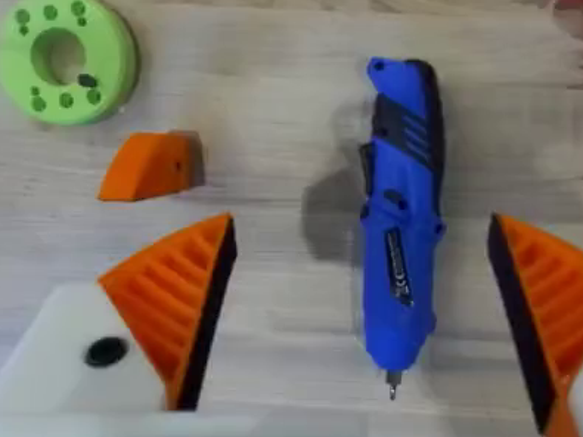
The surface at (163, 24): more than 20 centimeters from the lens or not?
yes
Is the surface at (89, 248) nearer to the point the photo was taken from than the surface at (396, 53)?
no
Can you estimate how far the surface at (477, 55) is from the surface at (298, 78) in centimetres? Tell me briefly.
~12.2 centimeters
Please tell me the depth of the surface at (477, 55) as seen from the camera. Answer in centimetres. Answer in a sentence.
The surface at (477, 55) sits about 34.9 centimeters away.
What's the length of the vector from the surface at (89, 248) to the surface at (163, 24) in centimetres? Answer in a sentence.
My estimate is 16.8 centimeters.
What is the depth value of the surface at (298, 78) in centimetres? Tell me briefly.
About 37.1 centimeters from the camera.
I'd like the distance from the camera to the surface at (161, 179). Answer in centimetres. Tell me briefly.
Roughly 34.1 centimeters.
